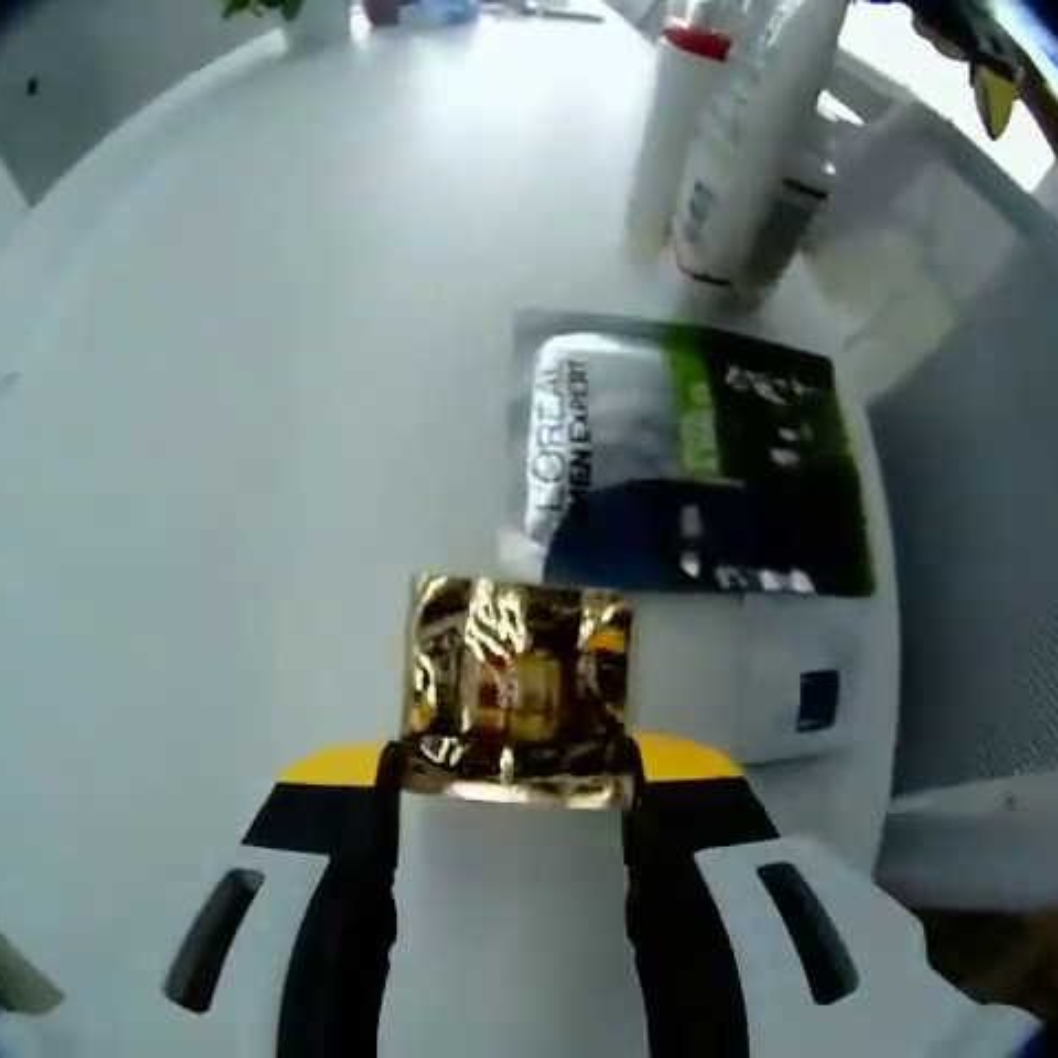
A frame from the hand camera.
[INFO] the gold foil sachet at (519,666) grip opening: 6.2 centimeters
[INFO] the gold foil sachet at (519,666) observed depth: 12.8 centimeters
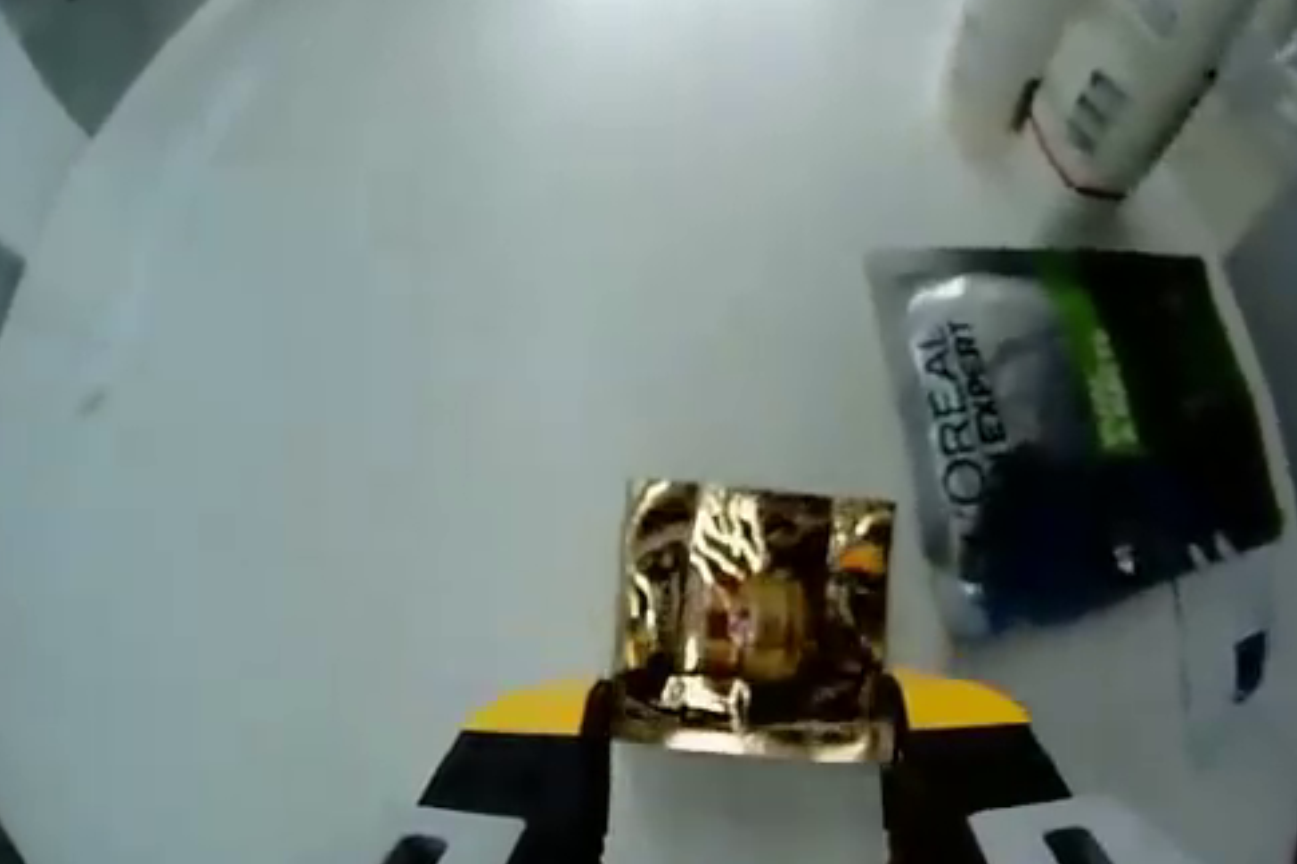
[INFO] the gold foil sachet at (755,589) observed depth: 12.7 centimeters
